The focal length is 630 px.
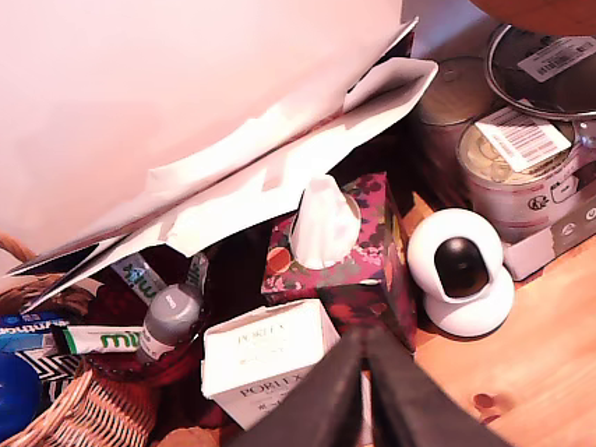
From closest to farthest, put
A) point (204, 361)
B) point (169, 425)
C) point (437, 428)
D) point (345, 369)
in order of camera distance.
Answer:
point (437, 428) → point (345, 369) → point (204, 361) → point (169, 425)

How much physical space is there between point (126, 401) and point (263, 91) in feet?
1.06

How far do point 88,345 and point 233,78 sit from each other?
0.28 metres

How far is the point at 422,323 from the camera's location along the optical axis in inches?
24.11

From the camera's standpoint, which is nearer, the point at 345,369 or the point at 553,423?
the point at 345,369

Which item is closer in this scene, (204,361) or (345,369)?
(345,369)

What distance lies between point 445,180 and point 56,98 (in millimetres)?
375

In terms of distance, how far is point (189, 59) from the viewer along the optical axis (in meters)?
0.60

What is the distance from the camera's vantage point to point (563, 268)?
1.956 feet

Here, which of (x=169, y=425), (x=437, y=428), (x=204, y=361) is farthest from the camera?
(x=169, y=425)

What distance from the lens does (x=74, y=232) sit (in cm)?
68.1

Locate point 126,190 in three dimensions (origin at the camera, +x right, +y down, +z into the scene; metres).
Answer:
(-0.178, -0.035, 0.672)

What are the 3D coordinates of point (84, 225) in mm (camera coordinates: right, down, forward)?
(-223, 2, 680)

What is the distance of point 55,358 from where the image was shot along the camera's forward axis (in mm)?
596

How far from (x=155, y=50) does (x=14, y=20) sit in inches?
4.56

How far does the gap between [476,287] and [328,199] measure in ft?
0.53

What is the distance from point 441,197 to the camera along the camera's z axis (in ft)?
2.13

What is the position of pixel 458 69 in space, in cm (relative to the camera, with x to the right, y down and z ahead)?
(16.9, -16.3, 65.3)

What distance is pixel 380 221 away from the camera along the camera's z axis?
19.90 inches

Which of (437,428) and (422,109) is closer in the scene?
(437,428)

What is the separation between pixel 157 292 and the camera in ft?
1.78

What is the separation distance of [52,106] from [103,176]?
0.09 meters

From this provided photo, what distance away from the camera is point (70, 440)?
21.43 inches
